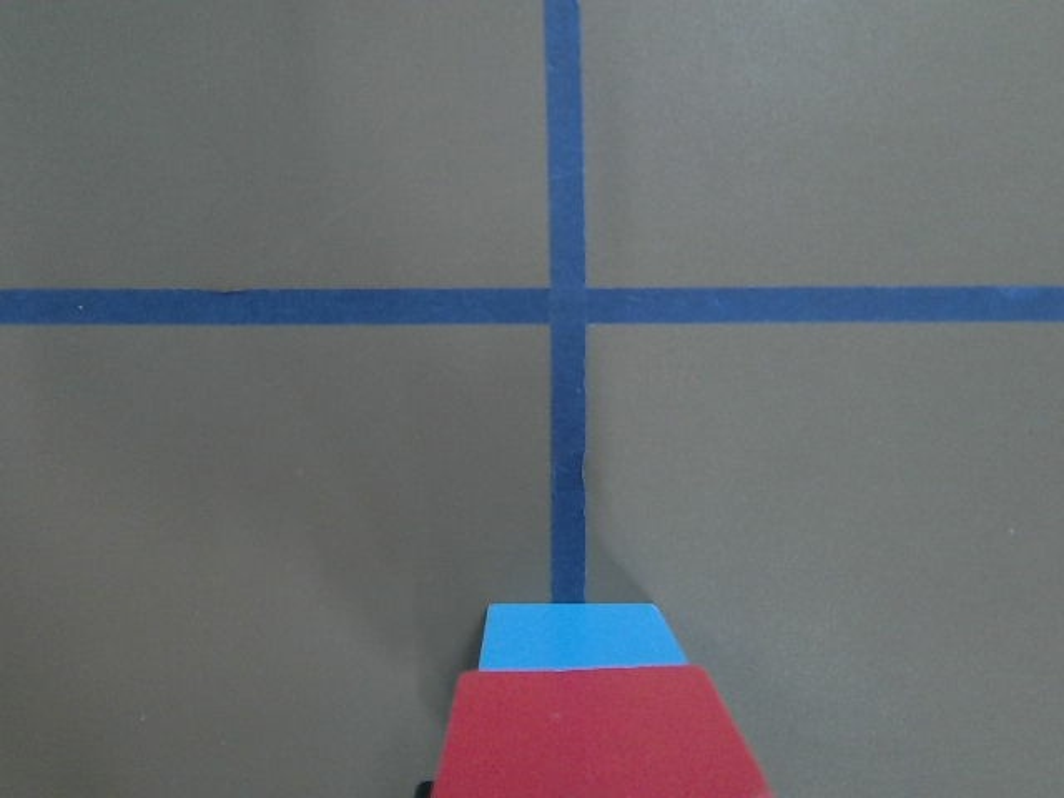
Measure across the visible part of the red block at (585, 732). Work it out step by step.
True span ≈ 5.2 cm
Endpoints: (448, 732), (738, 732)
Apparent span = 738 - 448 = 290 px
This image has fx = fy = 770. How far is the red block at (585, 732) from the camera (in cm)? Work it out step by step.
Distance = focal length · true span / apparent span = 770 · 5.2 / 290 = 13.8 cm
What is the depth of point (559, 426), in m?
0.219
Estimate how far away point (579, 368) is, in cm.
21.8
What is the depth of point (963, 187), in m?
0.216
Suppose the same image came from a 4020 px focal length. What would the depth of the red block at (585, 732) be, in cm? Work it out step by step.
Distance = focal length · true span / apparent span = 4020 · 5.2 / 290 = 72.1 cm
